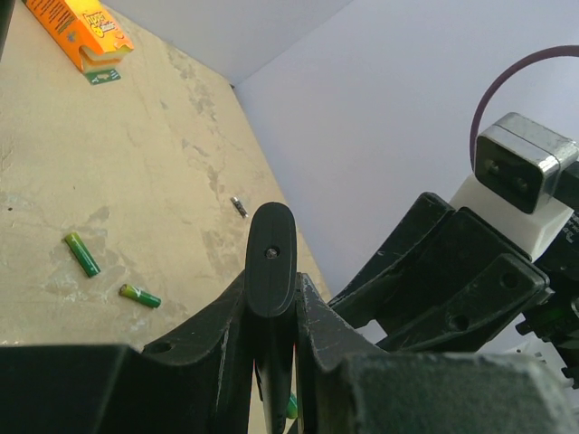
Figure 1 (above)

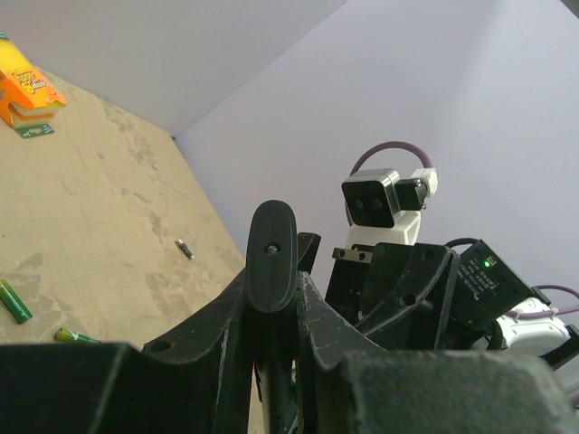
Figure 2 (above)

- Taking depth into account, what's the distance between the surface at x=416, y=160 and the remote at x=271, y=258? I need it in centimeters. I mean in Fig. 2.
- 79.3 cm
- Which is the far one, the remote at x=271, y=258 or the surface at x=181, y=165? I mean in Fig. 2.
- the surface at x=181, y=165
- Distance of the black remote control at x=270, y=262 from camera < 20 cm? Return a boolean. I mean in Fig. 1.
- true
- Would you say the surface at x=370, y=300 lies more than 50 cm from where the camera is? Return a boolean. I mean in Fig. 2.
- false
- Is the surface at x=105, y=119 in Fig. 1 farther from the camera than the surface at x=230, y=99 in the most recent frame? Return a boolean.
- false
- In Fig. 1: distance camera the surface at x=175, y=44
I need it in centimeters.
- 71.6 cm
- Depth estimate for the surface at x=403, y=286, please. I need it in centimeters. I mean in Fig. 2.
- 20.3 cm
